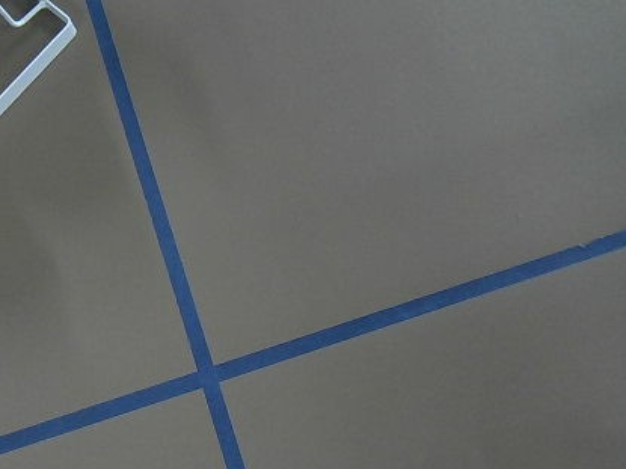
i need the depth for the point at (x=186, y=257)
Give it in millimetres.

420 millimetres

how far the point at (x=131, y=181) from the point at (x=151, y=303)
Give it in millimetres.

78 millimetres

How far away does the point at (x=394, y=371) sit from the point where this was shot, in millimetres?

410 millimetres

